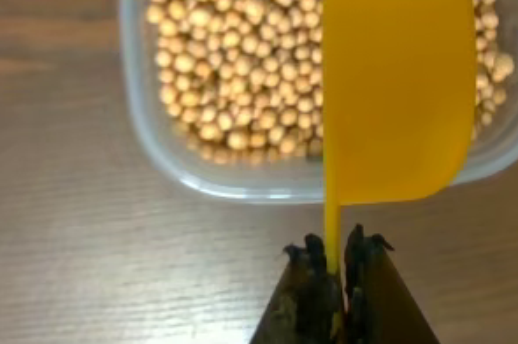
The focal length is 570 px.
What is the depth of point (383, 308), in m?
0.069
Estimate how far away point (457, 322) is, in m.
0.299
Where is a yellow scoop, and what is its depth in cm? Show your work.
Pixel: (399, 14)
Edge pixels: (326, 98), (473, 96)
Size in pixels = √((473 − 326)² + (98 − 96)²) = 147 px
Physical size ≈ 2.7 cm
Depth = focal length × physical size / size in pixels = 570 × 2.7 / 147 = 10.5 cm
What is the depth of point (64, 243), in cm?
27.8
